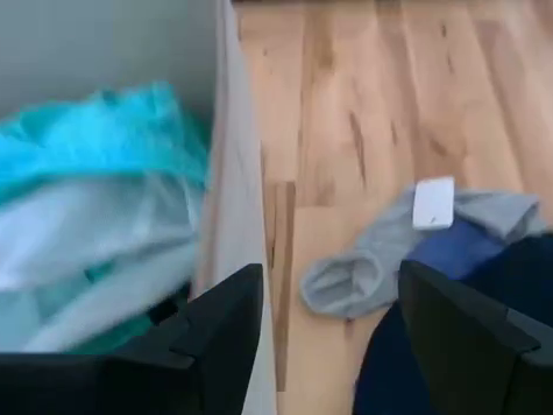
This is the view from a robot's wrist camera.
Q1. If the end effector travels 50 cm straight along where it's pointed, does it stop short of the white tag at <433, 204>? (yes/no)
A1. No

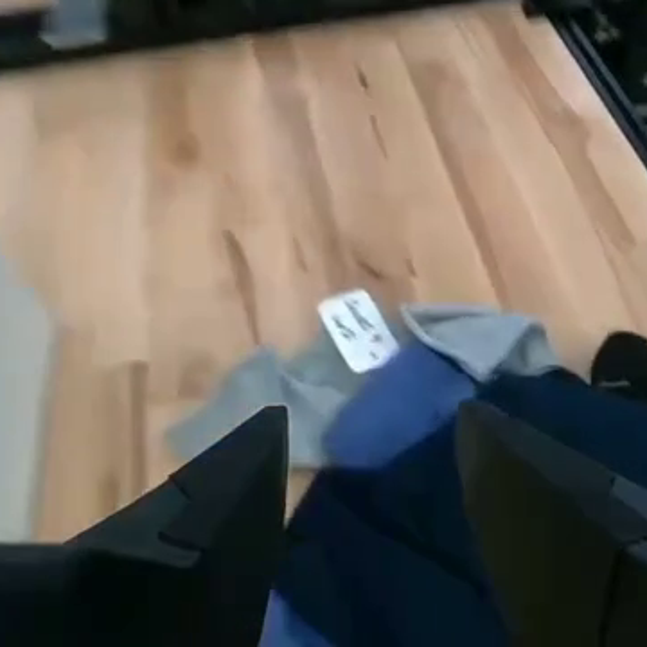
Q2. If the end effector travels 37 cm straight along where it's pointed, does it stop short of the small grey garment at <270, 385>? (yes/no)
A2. No

